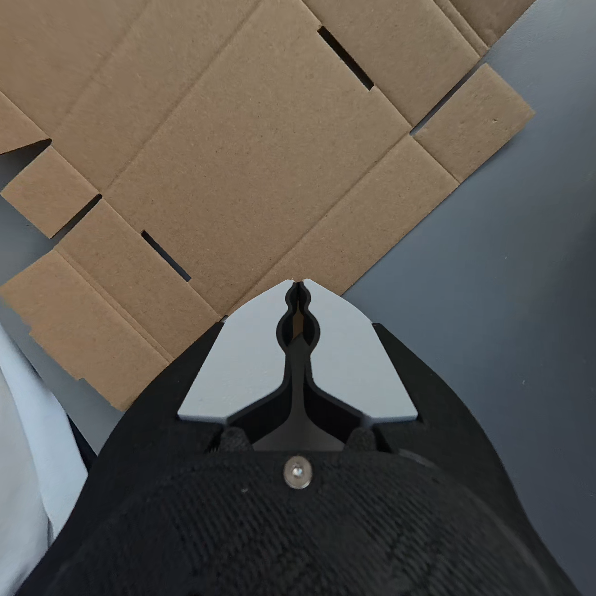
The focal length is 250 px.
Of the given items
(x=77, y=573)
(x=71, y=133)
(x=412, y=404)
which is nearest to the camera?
(x=77, y=573)

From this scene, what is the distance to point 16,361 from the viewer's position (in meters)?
0.216

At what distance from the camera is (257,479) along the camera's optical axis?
0.160 ft

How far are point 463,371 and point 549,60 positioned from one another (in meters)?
0.164

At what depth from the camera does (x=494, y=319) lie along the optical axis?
13.5 centimetres

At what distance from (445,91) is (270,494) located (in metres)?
0.188

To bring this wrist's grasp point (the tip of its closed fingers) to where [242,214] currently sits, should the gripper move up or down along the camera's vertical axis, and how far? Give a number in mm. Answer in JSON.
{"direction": "up", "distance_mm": 42}

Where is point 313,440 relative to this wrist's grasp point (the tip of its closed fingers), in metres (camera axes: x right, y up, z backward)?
(0.009, -0.094, -0.007)

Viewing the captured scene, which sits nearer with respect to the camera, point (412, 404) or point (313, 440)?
point (412, 404)

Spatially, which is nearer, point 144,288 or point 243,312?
point 243,312

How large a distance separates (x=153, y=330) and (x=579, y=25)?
0.282 m

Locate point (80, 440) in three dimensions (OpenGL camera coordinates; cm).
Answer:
(-18.8, -12.3, -21.6)

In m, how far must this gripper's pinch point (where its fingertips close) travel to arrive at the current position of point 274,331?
0.058

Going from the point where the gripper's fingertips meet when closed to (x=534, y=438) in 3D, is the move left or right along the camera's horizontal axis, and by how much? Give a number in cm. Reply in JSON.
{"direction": "right", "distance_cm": 12.8}

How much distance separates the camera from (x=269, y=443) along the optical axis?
0.155 m

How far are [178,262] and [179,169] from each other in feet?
0.185

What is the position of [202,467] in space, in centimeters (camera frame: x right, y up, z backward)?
(-1.9, -3.4, -5.0)

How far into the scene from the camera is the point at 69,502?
0.212m

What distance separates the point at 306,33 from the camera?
0.138m

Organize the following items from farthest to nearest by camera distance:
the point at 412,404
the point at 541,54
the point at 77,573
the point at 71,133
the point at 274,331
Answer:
the point at 71,133 > the point at 541,54 > the point at 274,331 > the point at 412,404 > the point at 77,573

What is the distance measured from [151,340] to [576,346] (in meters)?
0.242

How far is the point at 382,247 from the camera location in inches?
5.56

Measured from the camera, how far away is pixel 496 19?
12.6 centimetres

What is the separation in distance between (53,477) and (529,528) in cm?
31.5

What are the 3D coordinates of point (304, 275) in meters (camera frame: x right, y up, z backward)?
(0.004, 0.013, -0.148)

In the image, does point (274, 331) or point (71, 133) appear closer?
point (274, 331)

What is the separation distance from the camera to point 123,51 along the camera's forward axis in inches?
5.81
